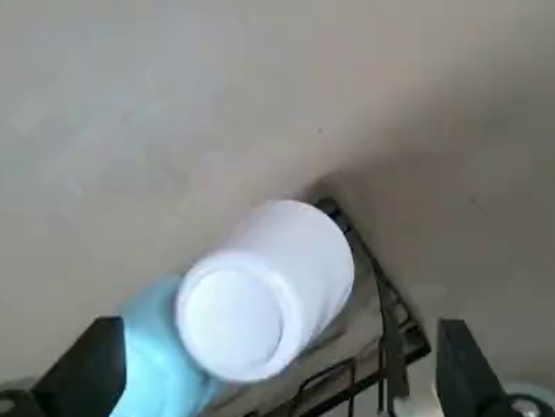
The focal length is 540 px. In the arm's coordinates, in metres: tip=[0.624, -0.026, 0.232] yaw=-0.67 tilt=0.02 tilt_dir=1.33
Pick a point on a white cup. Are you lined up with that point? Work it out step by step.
White cup: at (257, 299)
Going straight down, the gripper lands at: (300, 243)
Error right in the image ≈ -0.016 m
Error up in the image ≈ -0.015 m
Image right, in the arm's axes = (cos(yaw), sin(yaw)) = (cos(-0.67), sin(-0.67)) = (0.784, -0.621)
Image up, in the arm's axes = (-sin(yaw), cos(yaw)) = (0.621, 0.784)
Move = error right × image right + error up × image up = -0.016 × (0.784, -0.621) + (-0.015) × (0.621, 0.784) = (-0.022, -0.002) m
New position = tip + move = (0.624, -0.026) + (-0.022, -0.002) = (0.602, -0.028) m
Length of the move = √((-0.022)² + (-0.002)²) = 0.022 m
Lined up (within 0.02 m)? 0.022 ≥ 0.02, so no
